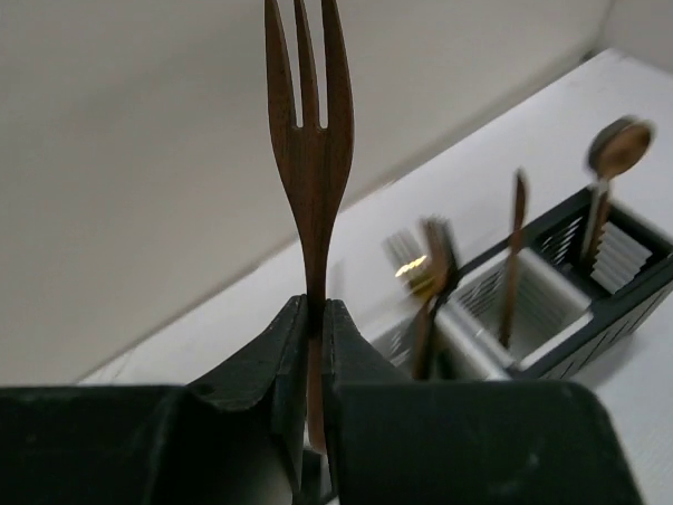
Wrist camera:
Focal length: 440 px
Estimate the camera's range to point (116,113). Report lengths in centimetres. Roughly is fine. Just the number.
35
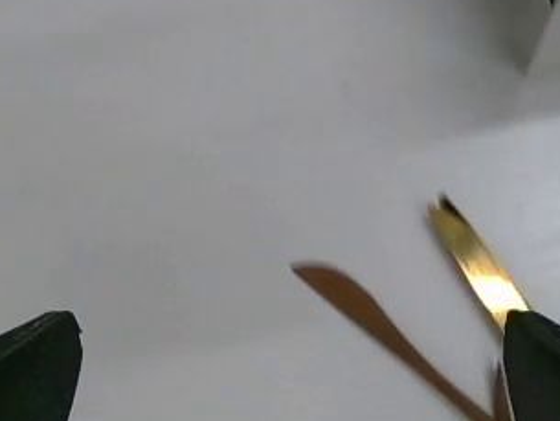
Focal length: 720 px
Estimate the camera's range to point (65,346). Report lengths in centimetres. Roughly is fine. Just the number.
14
